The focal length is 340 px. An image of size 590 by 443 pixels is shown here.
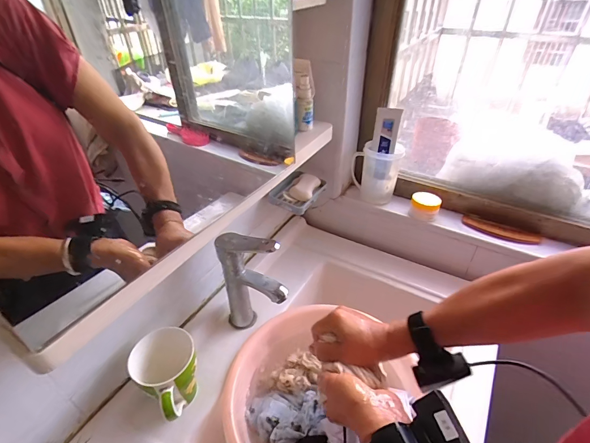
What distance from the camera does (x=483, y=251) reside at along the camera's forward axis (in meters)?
0.672

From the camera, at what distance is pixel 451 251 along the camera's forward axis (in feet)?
2.288

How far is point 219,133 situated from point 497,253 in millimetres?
839

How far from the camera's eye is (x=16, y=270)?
535 millimetres

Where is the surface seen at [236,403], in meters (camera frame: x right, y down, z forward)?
(-0.092, 0.288, 0.529)

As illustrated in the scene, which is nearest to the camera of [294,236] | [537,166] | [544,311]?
[544,311]

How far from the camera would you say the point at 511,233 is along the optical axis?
674mm

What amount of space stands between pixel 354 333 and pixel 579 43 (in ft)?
4.102

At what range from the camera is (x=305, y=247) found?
2.606ft

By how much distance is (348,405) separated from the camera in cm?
37.6

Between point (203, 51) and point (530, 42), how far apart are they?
56.27 inches

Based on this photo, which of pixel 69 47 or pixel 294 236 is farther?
pixel 294 236

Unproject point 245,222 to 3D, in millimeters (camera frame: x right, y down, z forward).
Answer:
(-118, 2, 799)

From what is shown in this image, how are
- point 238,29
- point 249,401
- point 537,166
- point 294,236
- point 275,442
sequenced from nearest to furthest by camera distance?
point 275,442
point 249,401
point 537,166
point 294,236
point 238,29

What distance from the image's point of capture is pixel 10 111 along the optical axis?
1.773ft

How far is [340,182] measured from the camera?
83.3 cm

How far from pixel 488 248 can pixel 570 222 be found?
0.508 ft

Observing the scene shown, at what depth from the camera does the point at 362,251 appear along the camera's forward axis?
785mm

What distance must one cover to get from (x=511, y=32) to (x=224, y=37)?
3.976 ft

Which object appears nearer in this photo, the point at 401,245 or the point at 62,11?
the point at 401,245

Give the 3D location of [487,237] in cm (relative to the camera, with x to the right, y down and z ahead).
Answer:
(38.5, 3.1, 67.8)

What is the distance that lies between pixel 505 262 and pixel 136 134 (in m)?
0.770
